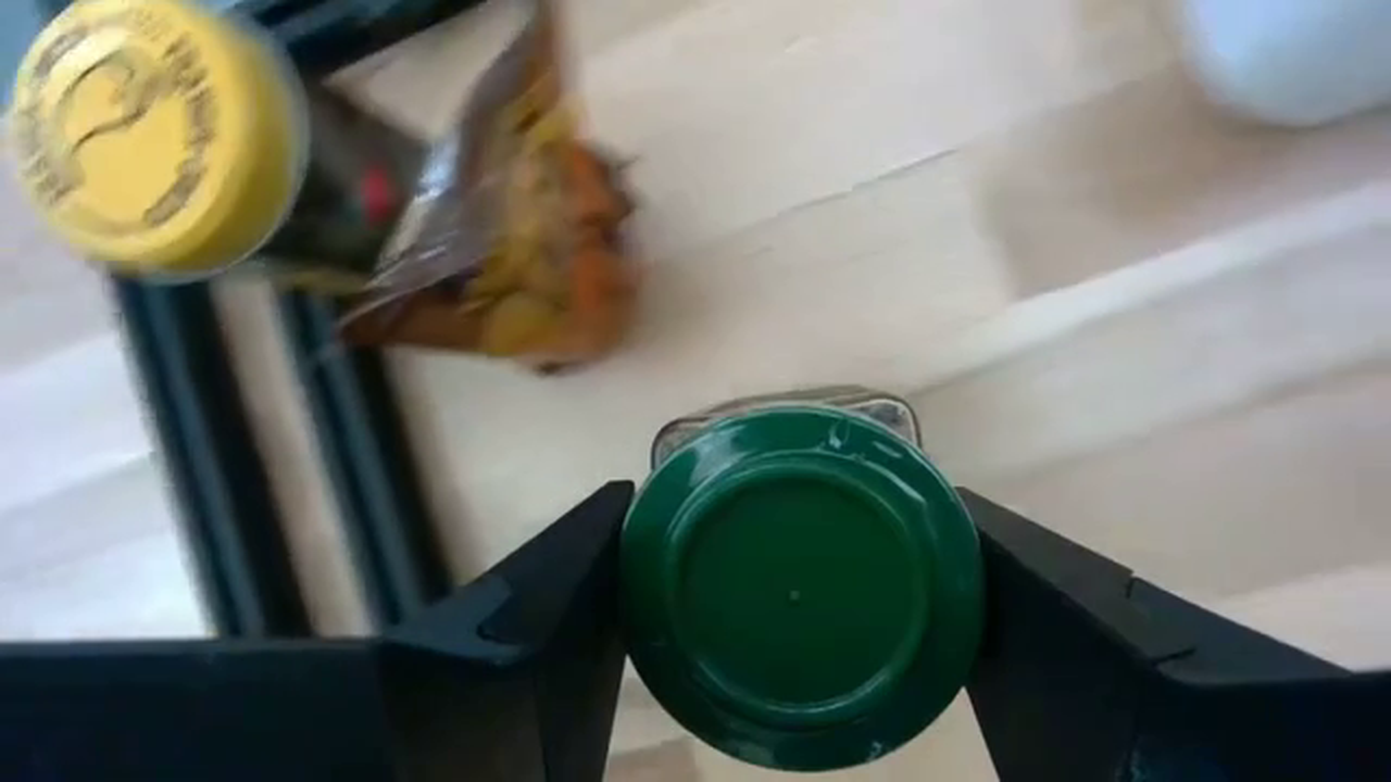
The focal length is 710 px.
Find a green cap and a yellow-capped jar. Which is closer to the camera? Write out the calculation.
Green cap: at (805, 609), depth ≈ 8.4 cm
Yellow-capped jar: at (185, 174), depth ≈ 12.0 cm
Depths: 8.4 < 12.0
Closer to the camera: green cap
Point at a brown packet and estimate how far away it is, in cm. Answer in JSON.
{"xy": [505, 281], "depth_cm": 13.4}
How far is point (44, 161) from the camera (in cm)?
12.3
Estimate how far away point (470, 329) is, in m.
0.14
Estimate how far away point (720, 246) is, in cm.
21.2
